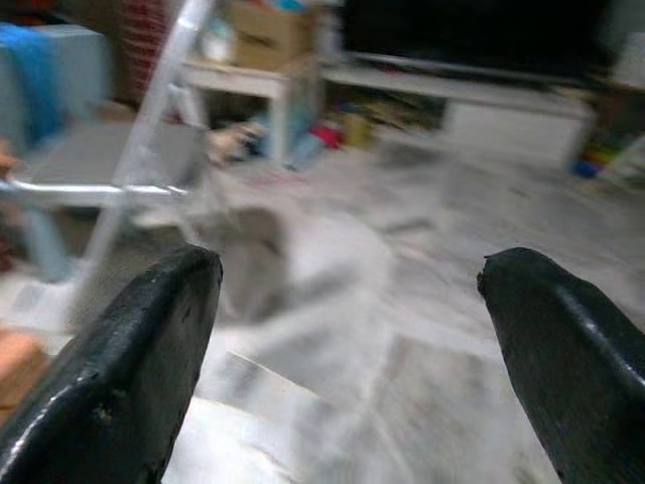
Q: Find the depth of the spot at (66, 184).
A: 84.1 centimetres
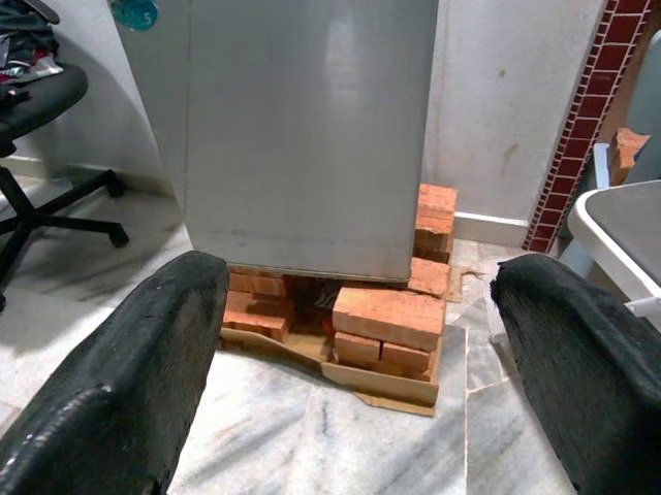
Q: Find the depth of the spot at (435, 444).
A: 77.9 centimetres
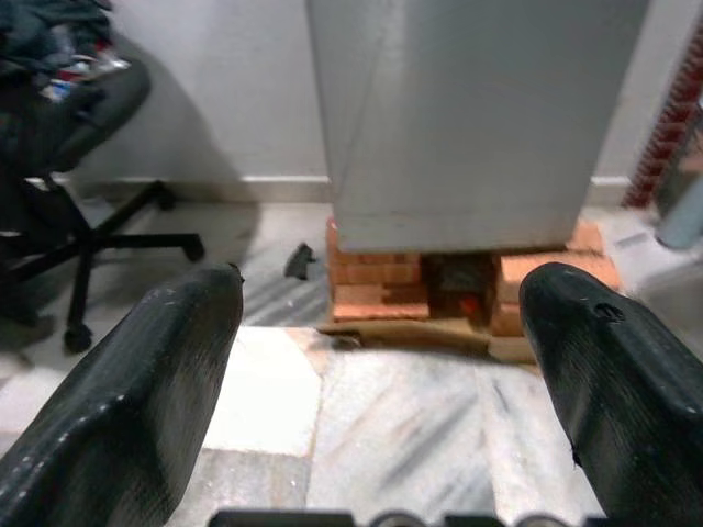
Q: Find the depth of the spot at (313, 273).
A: 113.3 centimetres
